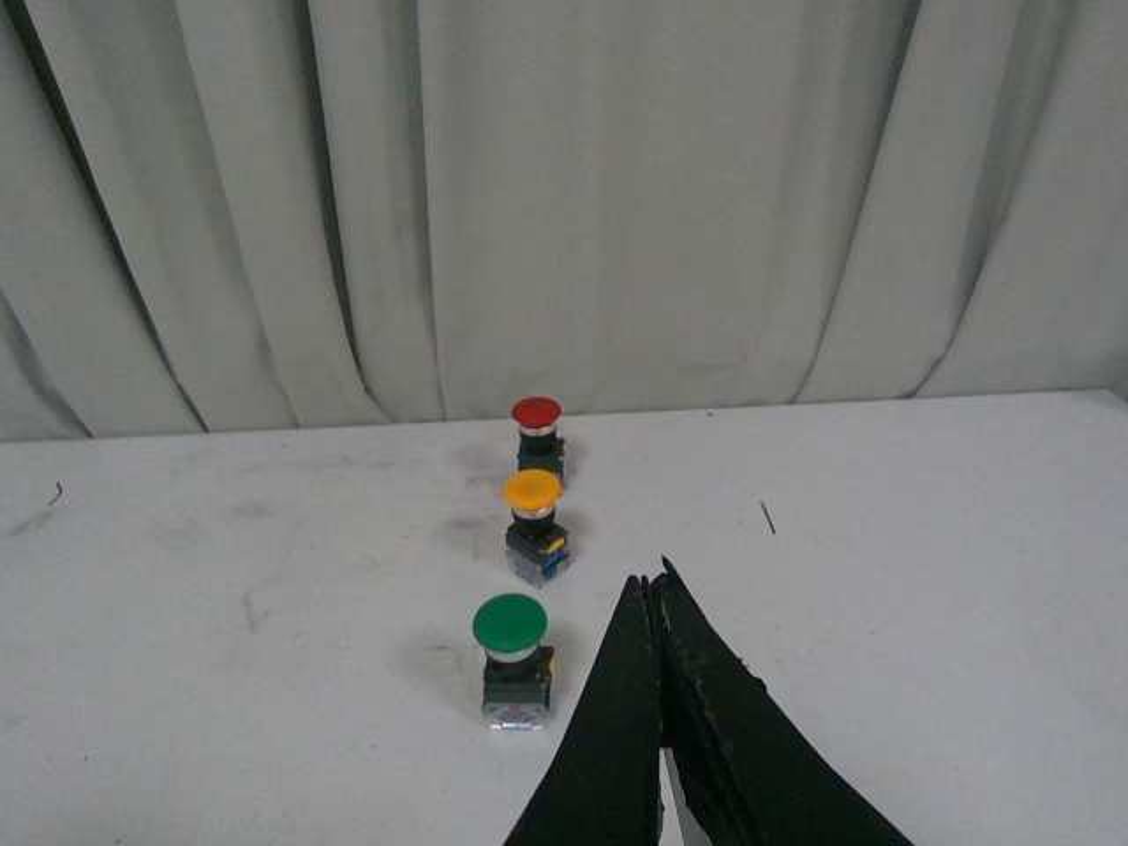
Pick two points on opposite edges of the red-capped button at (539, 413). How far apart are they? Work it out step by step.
Actual size ≈ 3.6 cm
Endpoints: (512, 413), (559, 413)
Size in pixels = 559 − 512 = 47 px
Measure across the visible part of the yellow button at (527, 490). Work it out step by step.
Actual size ≈ 3.6 cm
Endpoints: (504, 490), (561, 490)
Size in pixels = 561 − 504 = 57 px
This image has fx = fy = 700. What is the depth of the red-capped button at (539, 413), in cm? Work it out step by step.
Distance = focal length × actual size ÷ size in pixels = 700 × 3.6 ÷ 47 = 53.6 cm
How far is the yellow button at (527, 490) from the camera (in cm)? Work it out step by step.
Distance = focal length × actual size ÷ size in pixels = 700 × 3.6 ÷ 57 = 44.2 cm
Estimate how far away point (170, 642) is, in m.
0.454
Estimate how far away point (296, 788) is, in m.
0.366
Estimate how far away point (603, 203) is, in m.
0.532
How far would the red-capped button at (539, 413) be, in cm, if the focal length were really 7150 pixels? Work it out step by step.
Distance = focal length × actual size ÷ size in pixels = 7150 × 3.6 ÷ 47 = 547.7 cm
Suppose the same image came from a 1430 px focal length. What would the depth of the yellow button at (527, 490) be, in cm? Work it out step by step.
Distance = focal length × actual size ÷ size in pixels = 1430 × 3.6 ÷ 57 = 90.3 cm
